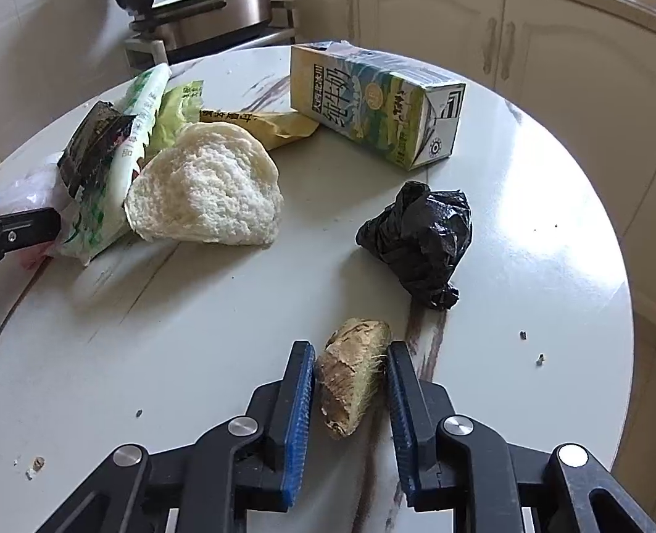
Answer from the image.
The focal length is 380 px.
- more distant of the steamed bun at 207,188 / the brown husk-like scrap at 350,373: The steamed bun.
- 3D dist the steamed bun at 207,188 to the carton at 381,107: 9.0 cm.
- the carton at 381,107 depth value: 16.9 cm.
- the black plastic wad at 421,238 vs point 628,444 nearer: The black plastic wad at 421,238.
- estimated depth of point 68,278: 15.5 cm.
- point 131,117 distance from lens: 15.3 cm.
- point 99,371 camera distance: 12.1 cm.
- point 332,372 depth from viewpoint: 10.3 cm.
